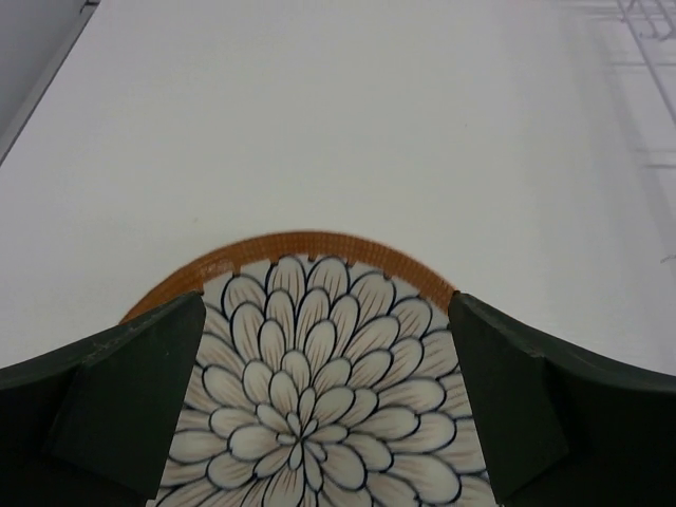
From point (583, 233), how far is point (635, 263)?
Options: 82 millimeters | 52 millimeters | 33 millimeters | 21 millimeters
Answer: 33 millimeters
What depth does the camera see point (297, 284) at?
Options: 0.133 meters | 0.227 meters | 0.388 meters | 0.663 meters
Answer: 0.227 meters
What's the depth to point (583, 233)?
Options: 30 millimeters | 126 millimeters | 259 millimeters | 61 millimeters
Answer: 259 millimeters
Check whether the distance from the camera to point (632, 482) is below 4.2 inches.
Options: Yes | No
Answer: Yes
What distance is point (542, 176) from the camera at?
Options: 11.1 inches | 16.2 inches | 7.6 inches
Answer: 11.1 inches
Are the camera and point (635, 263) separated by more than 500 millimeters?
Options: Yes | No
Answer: No
